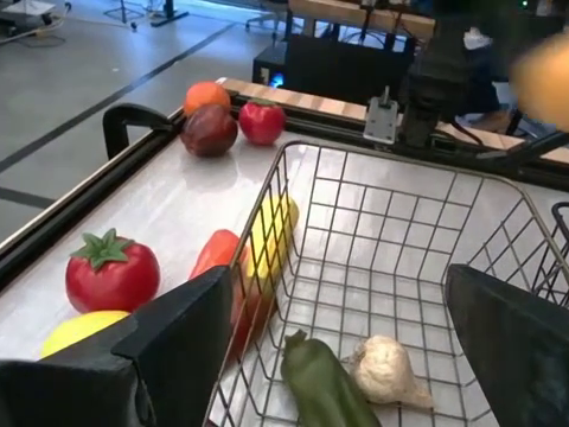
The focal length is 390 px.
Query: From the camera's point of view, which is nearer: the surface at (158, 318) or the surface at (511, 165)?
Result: The surface at (158, 318) is in front.
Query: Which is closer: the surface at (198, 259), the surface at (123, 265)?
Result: Should be the surface at (123, 265).
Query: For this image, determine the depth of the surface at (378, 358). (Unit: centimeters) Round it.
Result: I'd estimate 27cm.
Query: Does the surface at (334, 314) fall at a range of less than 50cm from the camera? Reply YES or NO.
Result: YES.
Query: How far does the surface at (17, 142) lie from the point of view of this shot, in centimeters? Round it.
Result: The depth is 210cm.
